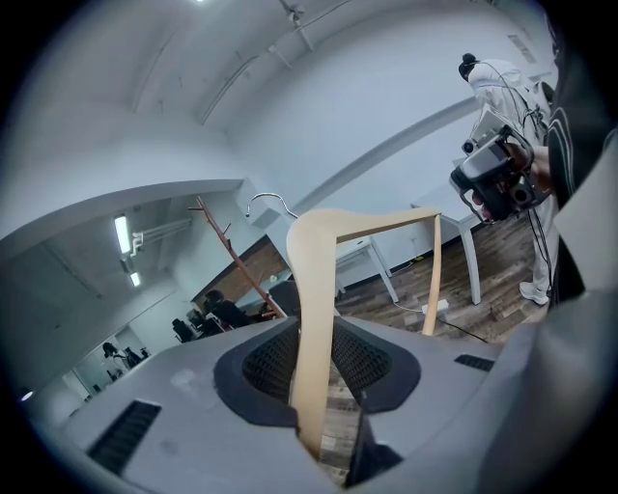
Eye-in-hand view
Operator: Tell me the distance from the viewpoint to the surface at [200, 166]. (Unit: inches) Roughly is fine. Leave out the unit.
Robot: 46
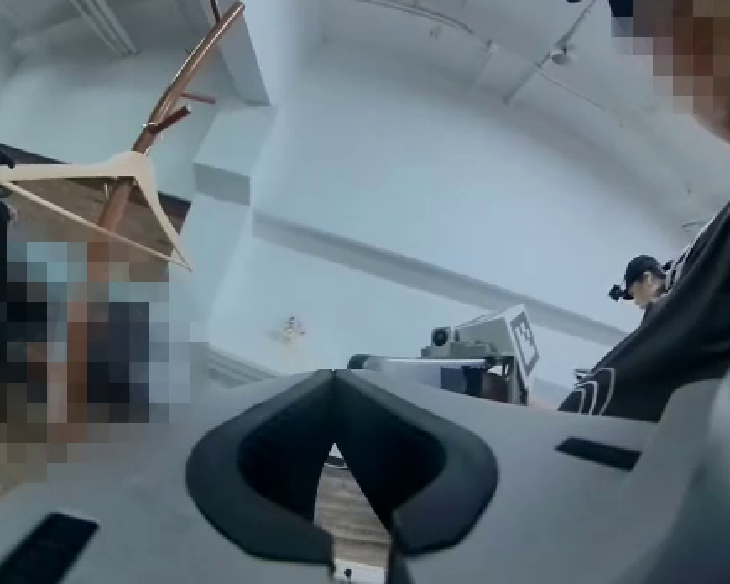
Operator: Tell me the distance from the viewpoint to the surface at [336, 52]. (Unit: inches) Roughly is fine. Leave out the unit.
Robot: 56
